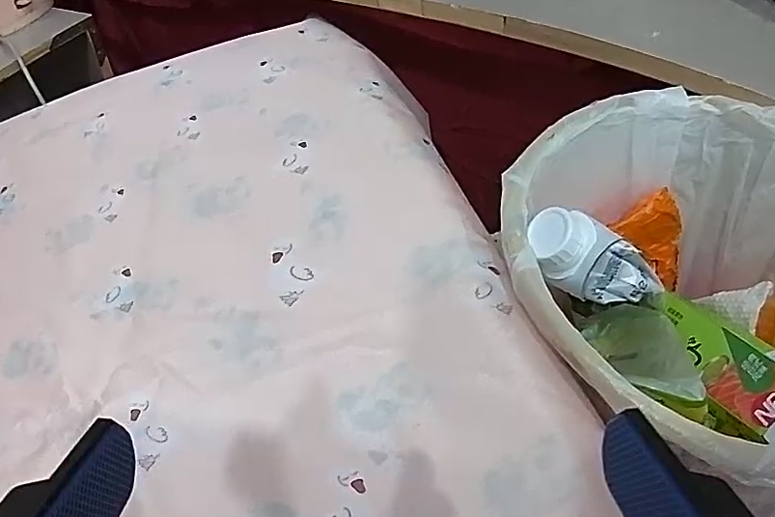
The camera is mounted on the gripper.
> distance camera the white bottle at (585, 262)
Round it. Tell me briefly.
About 26 centimeters.
> Please tell me whether the bin at (730, 160) or the green carton at (763, 383) is farther from the camera. Answer in a sentence.
I think the bin.
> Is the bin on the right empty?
No, the bin has several pieces of rubbish in it.
> Edge to edge, how wide is the white bottle at (585, 262)? Round it. Answer in a sentence.
I'd estimate 4 centimeters.
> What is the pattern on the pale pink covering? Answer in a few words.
Small cartoon faces and bluish patches
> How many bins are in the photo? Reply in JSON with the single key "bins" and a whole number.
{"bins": 1}
